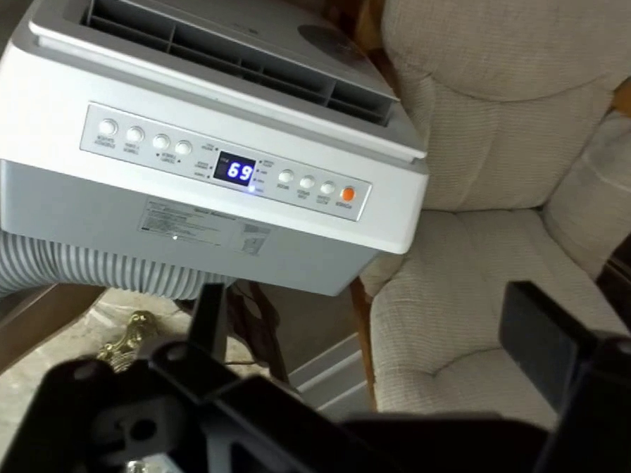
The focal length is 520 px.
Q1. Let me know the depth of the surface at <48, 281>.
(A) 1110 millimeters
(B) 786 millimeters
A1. (B)

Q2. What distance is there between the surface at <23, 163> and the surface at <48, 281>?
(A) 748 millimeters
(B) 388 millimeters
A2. (B)

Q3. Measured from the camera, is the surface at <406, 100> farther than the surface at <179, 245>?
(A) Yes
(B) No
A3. (A)

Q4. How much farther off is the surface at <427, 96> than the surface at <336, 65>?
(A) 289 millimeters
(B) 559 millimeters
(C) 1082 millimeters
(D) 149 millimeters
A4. (A)

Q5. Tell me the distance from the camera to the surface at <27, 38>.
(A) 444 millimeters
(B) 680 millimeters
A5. (A)

